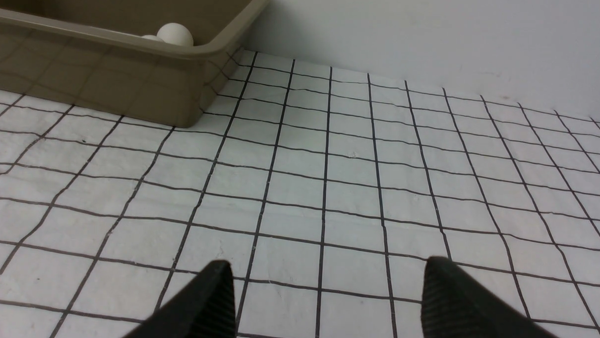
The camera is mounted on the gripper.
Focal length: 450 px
How far are pixel 551,323 and pixel 328,247 from each other?
[A] 29.1 centimeters
[B] 15.9 centimeters
[C] 97.8 centimeters
[D] 53.3 centimeters
[B]
How far are pixel 221,10 and pixel 7,269 from each other?
[A] 36.3 centimeters
[B] 53.1 centimeters
[A]
How far are pixel 66,166 and pixel 146,298 from each other?
[A] 7.2 centimeters
[B] 14.8 centimeters
[B]
How far away does pixel 120,157 sit from the point where this was shot?
[A] 55.6 centimeters
[B] 37.7 centimeters
[C] 82.1 centimeters
[D] 121.3 centimeters
[B]
From where this photo was taken, how far away is pixel 221,10?
[A] 79.1 centimeters
[B] 53.1 centimeters
[B]
